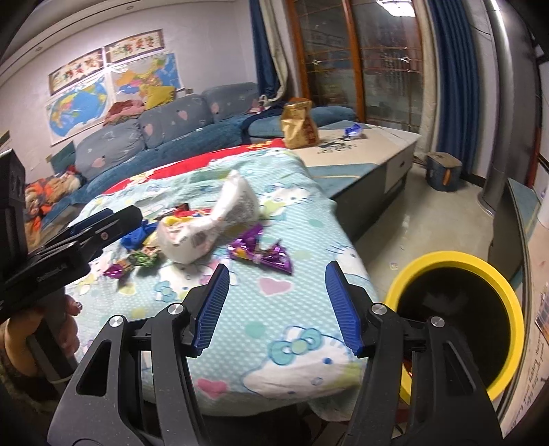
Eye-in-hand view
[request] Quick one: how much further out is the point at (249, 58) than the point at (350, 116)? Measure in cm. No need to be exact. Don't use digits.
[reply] seventy-nine centimetres
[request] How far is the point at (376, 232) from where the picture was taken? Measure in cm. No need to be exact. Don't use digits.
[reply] one hundred seven centimetres
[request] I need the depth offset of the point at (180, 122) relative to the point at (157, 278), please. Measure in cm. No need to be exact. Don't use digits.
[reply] two hundred four centimetres
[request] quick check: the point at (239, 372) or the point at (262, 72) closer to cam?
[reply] the point at (239, 372)
